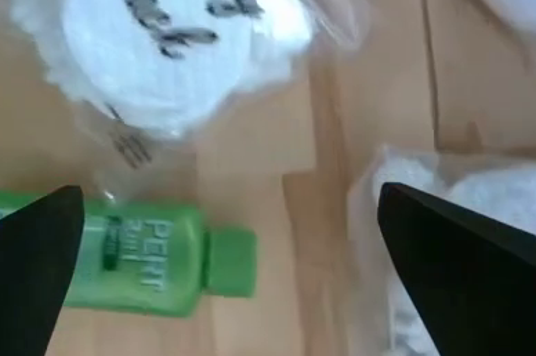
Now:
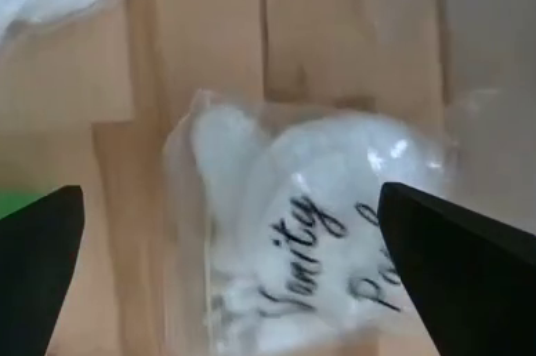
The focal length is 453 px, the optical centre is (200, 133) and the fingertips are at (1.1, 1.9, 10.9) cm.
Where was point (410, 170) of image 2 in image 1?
out of view
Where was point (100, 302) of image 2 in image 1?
[288, 330]
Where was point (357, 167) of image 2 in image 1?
out of view
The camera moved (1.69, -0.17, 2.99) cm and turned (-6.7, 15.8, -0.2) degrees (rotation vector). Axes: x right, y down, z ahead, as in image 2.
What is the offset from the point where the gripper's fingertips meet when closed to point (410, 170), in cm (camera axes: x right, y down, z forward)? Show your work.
In image 1: out of view, so can't triangulate
Depth: about 15.8 cm
Right of the camera = (x - centre x) * depth / focal length = (410 - 200) * 15.8 / 453 = 7.3 cm
Down from the camera = (y - centre y) * depth / focal length = (170 - 133) * 15.8 / 453 = 1.3 cm
From the fingertips = (right, down, depth) - fingertips = (7.3, 1.3, 15.8) - (1.1, 1.9, 10.9) = (6.2, -0.6, 4.9) cm
Would closing now pinch that exact spot? no
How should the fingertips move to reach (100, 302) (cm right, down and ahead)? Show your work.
In image 1: (288, 330)
Lens distortion: small
With the camera's turn undone = (288, 330) rotated by (6.7, -15.8, 0.2) degrees = (160, 267)
Shift in x = 160 - 100 = 60 px
Pixels from centre = 160 - 200 = -40 px
Depth = (focal length * move right - pixels from centre * move ahead) / shift = (453 * 1.69 - (-40) * 2.99) / 60 = (765.57 - (-119.6)) / 60 = 885.17 / 60 = 14.8 cm
Right of the camera = (x - centre x) * depth / focal length = (100 - 200) * 14.8 / 453 = -3.3 cm
Down from the camera = (y - centre y) * depth / focal length = (302 - 133) * 14.8 / 453 = 5.5 cm
From the fingertips = (right, down, depth) - fingertips = (-3.3, 5.5, 14.8) - (1.1, 1.9, 10.9) = (-4.4, 3.6, 3.9) cm
Would closing now pinch that exact spot? no
